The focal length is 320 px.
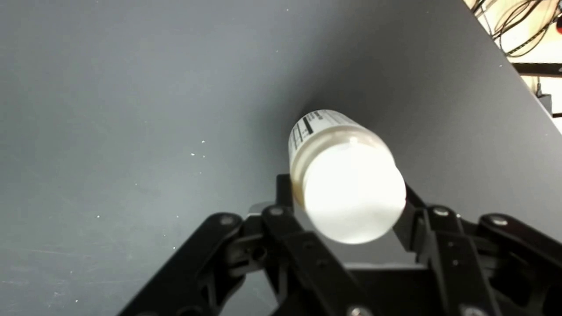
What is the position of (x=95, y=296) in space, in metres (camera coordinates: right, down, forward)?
(-0.165, 0.121, 0.285)

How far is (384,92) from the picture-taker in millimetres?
237

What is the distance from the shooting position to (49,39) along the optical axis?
219mm

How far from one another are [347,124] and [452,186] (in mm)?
155

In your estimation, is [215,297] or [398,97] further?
[398,97]

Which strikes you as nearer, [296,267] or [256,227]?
[296,267]

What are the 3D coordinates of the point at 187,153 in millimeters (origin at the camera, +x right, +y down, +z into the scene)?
(-73, -4, 247)

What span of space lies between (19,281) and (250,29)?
0.943 feet

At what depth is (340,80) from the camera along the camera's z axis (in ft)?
0.764

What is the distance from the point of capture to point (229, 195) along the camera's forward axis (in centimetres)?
25.8

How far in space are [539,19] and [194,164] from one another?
126.7cm

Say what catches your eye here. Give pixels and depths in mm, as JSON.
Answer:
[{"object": "bottle", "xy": [336, 131], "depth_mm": 150}]

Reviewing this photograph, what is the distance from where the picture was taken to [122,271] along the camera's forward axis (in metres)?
0.278

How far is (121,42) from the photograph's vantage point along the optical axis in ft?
0.725

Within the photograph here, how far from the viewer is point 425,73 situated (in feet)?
0.765

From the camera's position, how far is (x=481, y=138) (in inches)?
9.84

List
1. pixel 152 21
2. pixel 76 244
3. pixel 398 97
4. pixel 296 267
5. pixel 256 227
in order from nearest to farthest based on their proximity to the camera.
pixel 296 267 < pixel 256 227 < pixel 152 21 < pixel 398 97 < pixel 76 244

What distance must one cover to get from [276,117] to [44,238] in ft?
0.708
